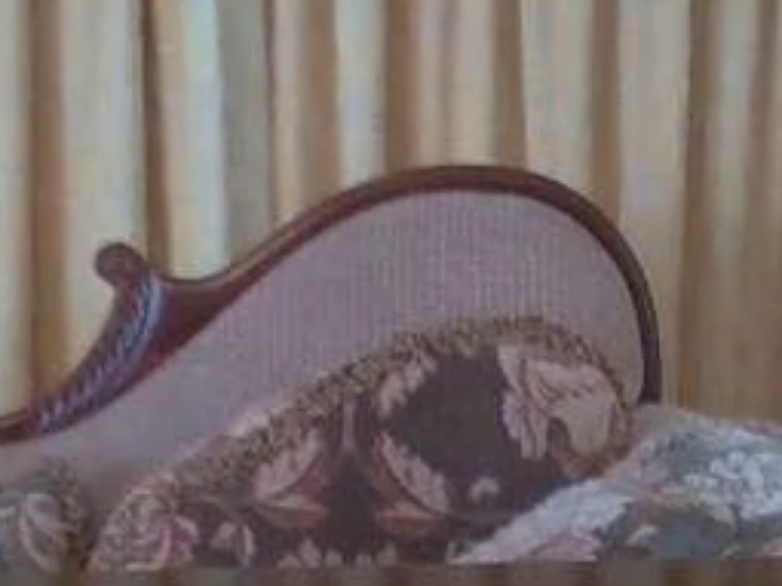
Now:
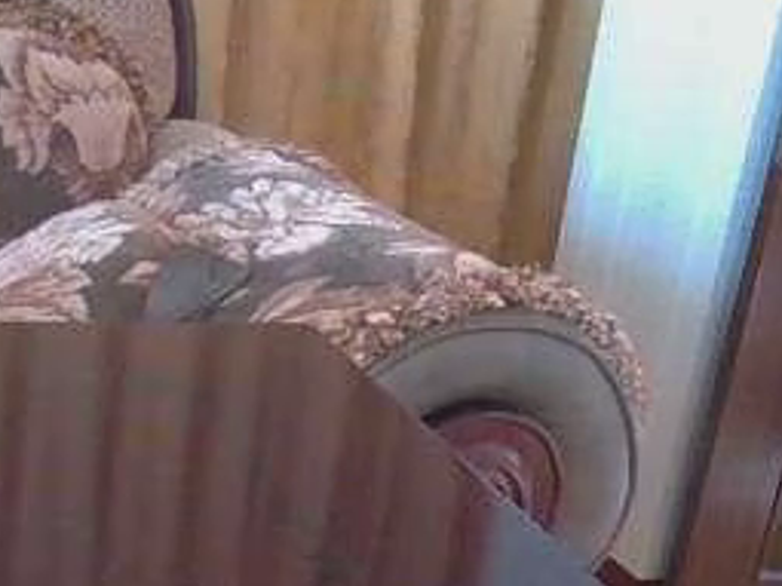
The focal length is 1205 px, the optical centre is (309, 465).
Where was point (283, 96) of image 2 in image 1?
[733, 374]
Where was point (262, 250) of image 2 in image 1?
[746, 511]
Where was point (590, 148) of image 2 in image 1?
out of view
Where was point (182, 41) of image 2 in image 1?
[648, 339]
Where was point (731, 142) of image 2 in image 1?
out of view
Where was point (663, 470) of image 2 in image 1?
out of view
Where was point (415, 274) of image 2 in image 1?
out of view
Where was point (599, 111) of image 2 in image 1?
out of view
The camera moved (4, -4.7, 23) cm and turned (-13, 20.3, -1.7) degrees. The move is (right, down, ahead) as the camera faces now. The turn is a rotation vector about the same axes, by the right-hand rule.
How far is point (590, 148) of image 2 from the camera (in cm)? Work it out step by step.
In image 1: out of view, so can't triangulate
Depth by eye ≈ 198.4 cm
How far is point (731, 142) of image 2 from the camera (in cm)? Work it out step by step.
In image 1: out of view, so can't triangulate
Depth by eye ≈ 166.5 cm
